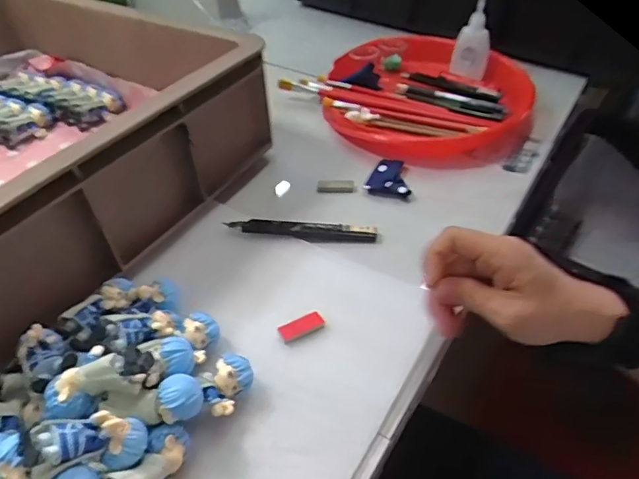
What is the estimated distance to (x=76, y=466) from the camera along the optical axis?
10.44 inches

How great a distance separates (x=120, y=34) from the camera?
0.525 m

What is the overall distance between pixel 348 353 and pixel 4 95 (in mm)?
525

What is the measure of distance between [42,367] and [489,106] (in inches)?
19.90

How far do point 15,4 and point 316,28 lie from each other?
0.431m

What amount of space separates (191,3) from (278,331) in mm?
602

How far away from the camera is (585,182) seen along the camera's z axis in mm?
824

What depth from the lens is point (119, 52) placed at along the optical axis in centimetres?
54.9

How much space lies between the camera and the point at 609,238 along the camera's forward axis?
0.744 m

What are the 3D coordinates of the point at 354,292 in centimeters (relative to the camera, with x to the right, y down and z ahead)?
(2.9, 4.3, 41.1)

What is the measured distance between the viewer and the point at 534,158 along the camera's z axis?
1.768 ft

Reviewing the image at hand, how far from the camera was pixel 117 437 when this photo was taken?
27.3 centimetres

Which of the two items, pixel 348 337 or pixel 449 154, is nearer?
pixel 348 337

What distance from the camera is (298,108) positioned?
0.620 metres

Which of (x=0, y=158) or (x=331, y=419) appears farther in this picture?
(x=0, y=158)

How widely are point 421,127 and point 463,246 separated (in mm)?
281

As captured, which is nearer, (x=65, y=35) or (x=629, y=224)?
(x=65, y=35)

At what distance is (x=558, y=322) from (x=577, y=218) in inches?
20.51

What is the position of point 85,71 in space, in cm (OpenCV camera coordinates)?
(-28.3, -20.3, 61.2)

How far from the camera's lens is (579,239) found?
748mm

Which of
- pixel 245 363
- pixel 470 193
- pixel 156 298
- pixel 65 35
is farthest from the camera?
pixel 65 35

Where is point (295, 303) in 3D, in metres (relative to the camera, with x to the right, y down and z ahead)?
(-0.019, 0.051, 0.400)

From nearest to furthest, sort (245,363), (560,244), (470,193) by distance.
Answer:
(245,363) < (470,193) < (560,244)
